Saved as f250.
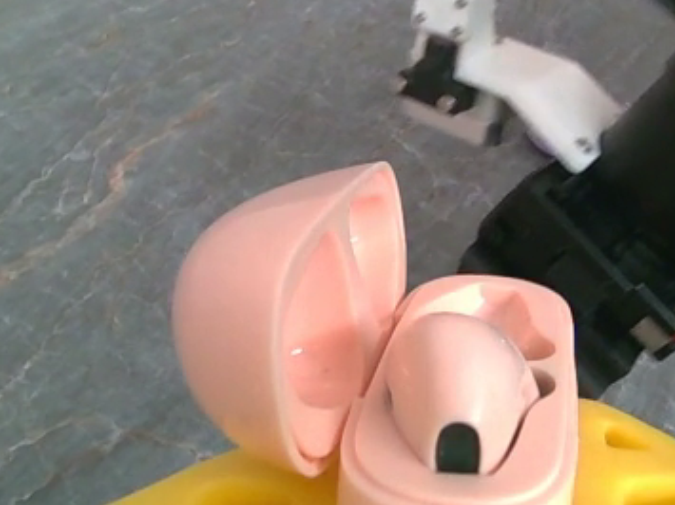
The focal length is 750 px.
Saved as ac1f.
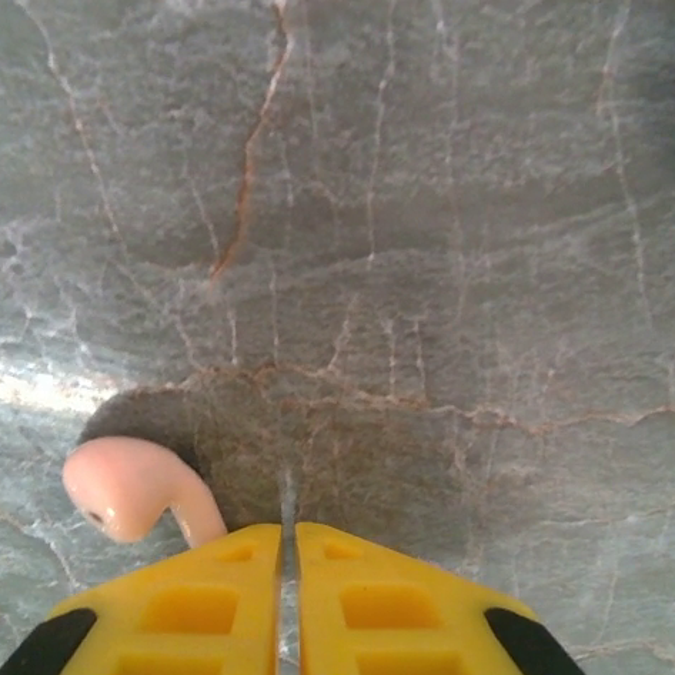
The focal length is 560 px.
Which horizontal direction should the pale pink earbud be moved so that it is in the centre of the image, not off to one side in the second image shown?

right

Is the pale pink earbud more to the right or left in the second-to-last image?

right

